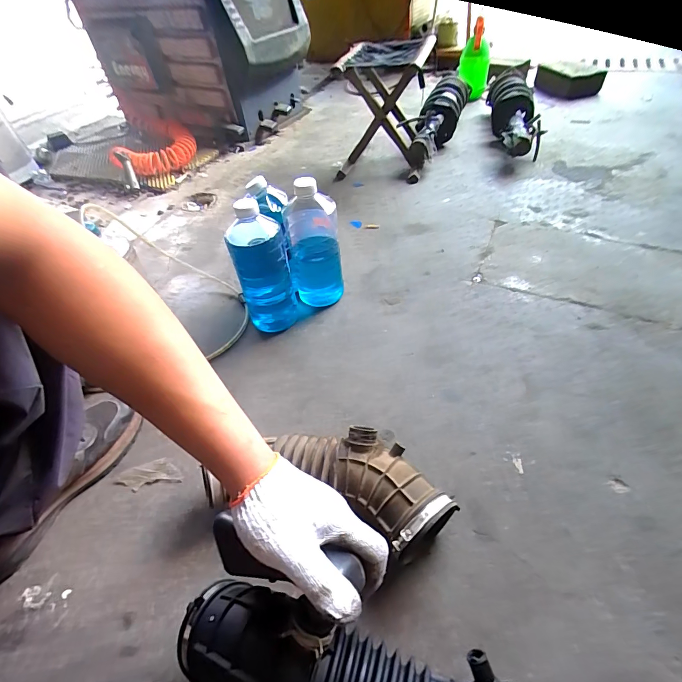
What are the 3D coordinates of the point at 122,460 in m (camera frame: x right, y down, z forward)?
(-0.353, 0.193, 0.585)

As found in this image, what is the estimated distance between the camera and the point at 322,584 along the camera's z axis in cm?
27.3

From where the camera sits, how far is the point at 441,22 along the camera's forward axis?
195.3cm

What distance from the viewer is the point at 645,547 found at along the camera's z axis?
447 mm

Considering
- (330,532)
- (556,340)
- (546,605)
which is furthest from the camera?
(556,340)

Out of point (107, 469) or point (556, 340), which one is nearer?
point (107, 469)

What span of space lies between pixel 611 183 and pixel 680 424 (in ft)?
2.647

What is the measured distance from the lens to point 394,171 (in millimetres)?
1184

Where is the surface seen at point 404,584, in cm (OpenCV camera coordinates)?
(7.6, 29.3, 43.6)

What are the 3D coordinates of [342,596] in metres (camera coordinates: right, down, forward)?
(0.001, 0.189, 0.268)

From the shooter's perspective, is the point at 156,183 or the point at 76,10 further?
the point at 76,10

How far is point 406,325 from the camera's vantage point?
73.2 cm

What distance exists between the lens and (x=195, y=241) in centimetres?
99.1

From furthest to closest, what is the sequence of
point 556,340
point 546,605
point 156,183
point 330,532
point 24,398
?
point 156,183
point 556,340
point 546,605
point 24,398
point 330,532

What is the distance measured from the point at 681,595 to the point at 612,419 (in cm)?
22.4

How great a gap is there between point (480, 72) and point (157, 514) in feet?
6.460

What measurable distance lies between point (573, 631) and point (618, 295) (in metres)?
0.622

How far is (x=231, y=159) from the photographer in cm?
132.6

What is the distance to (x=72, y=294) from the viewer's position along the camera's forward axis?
27.5 centimetres

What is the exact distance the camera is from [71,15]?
1.538 meters

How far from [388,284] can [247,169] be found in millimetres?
811

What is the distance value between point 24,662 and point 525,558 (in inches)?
23.98

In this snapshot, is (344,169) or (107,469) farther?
(344,169)
